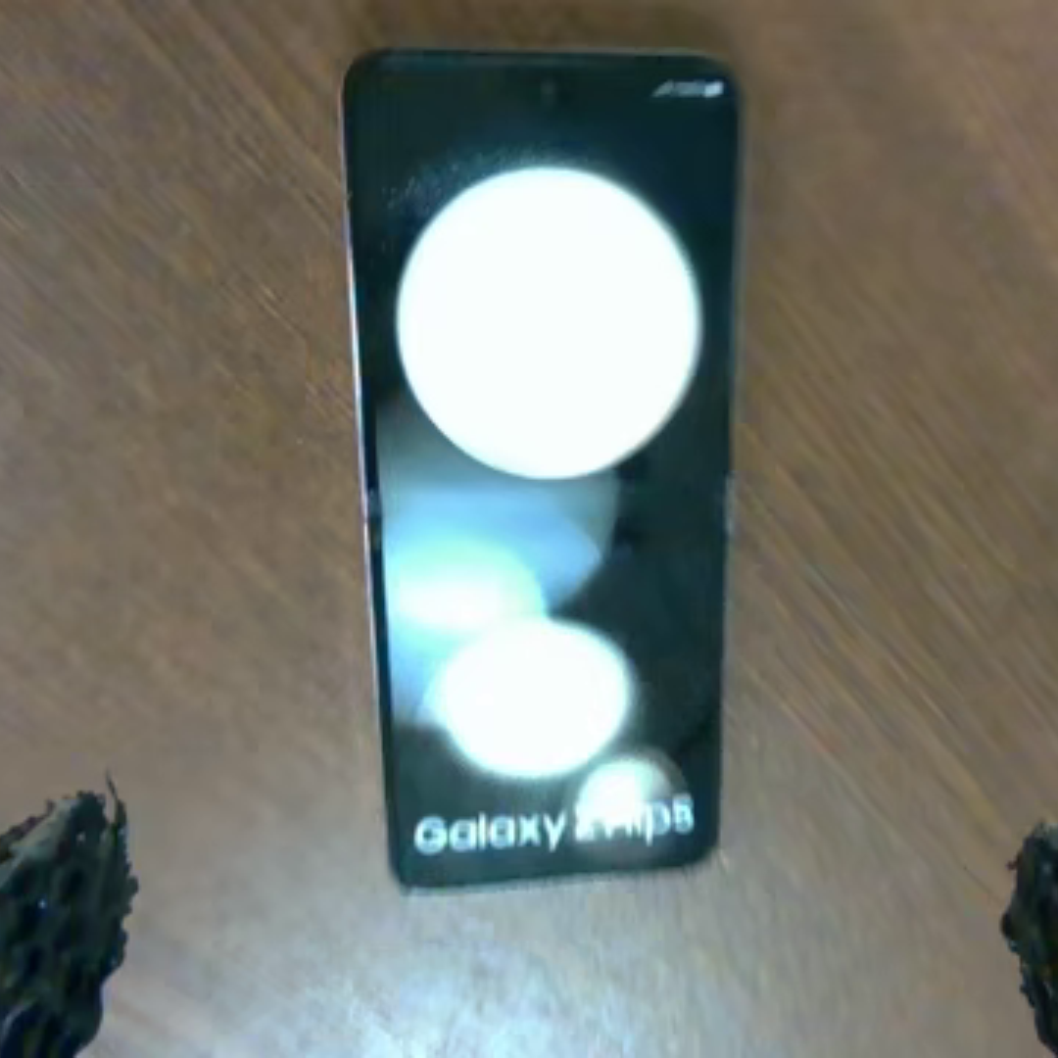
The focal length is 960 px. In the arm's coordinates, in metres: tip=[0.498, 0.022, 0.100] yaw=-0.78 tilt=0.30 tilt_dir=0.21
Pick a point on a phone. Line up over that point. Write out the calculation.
Phone: at (539, 160)
Spot straight below the gripper: (501, 599)
Gap right in the image ≈ 0.006 m
Gap up in the image ≈ 0.083 m
Image right, in the arm's axes = (cos(yaw), sin(yaw)) = (cos(-0.78), sin(-0.78)) = (0.711, -0.703)
Image up, in the arm's axes = (-sin(yaw), cos(yaw)) = (0.703, 0.711)
Move = gap right × image right + gap up × image up = 0.006 × (0.711, -0.703) + 0.083 × (0.703, 0.711) = (0.063, 0.055) m
Goal = tip + move = (0.498, 0.022) + (0.063, 0.055) = (0.561, 0.077) m
Length of the move = √(0.063² + 0.055²) = 0.084 m
Lined up already (within 0.02 m)? 0.084 ≥ 0.02, so no
